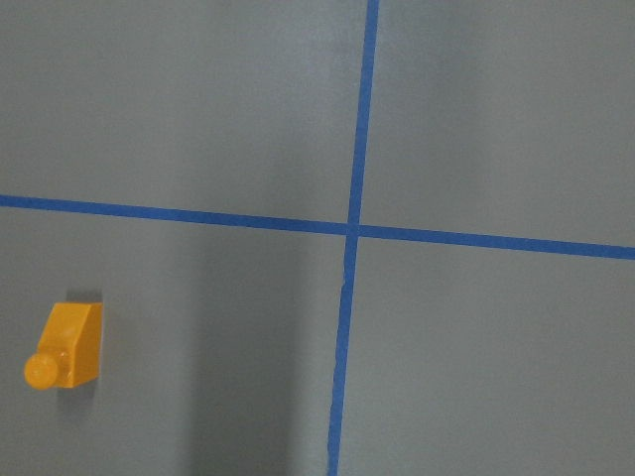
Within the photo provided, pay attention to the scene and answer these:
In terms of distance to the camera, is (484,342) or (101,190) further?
(101,190)

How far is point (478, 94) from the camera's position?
0.382 meters

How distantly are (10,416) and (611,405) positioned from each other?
49.5cm

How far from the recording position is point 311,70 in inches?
15.42

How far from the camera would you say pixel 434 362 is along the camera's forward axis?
0.371m

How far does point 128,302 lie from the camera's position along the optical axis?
1.276 ft

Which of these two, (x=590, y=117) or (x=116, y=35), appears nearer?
(x=590, y=117)

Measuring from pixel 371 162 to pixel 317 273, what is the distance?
0.103 meters

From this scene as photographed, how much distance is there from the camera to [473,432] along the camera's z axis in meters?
0.365

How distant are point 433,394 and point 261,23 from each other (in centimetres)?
34.4

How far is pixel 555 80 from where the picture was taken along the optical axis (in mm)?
379

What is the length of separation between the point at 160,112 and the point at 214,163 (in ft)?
0.217

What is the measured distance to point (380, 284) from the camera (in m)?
0.377

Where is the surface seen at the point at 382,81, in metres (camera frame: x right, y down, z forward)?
(0.054, -0.131, 0.388)

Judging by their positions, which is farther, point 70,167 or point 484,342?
point 70,167

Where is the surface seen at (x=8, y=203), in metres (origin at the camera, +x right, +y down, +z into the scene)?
(-0.272, -0.029, 0.401)

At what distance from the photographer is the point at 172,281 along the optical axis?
0.388m

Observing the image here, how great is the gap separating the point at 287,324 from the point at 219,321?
57 millimetres

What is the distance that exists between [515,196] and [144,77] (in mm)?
331

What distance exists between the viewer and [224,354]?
15.00 inches

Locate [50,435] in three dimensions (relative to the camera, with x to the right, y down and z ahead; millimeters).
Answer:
(-227, 169, 386)
